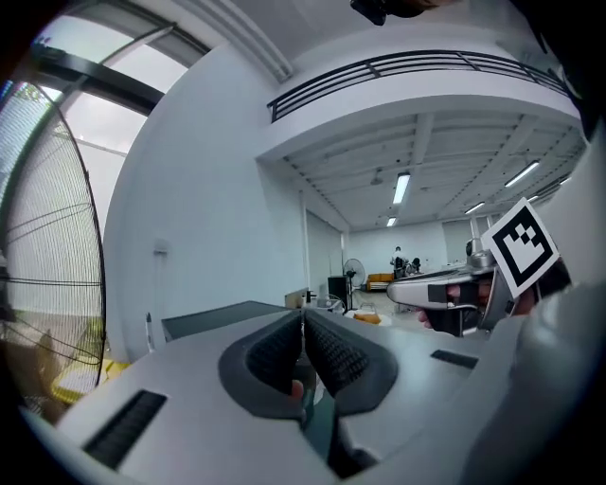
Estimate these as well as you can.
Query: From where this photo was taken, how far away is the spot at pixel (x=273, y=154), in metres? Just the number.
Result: 1.640
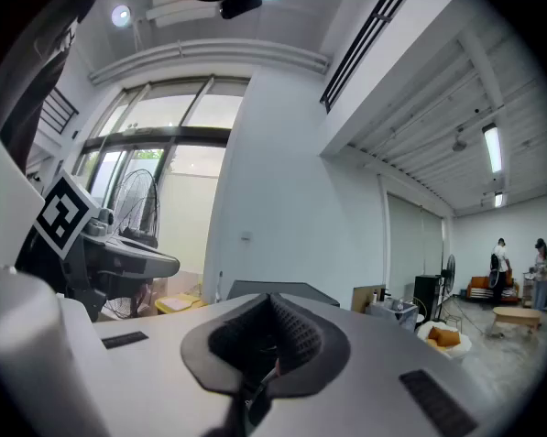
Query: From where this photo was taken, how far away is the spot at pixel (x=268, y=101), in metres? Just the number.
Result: 1.836
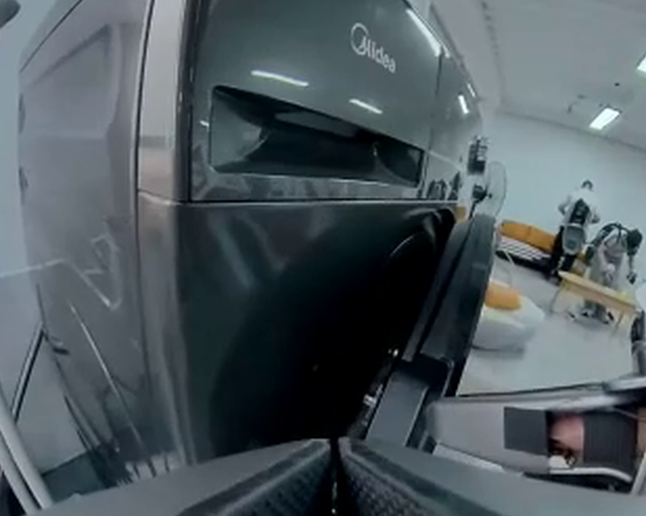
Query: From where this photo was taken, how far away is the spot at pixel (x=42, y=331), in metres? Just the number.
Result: 0.472
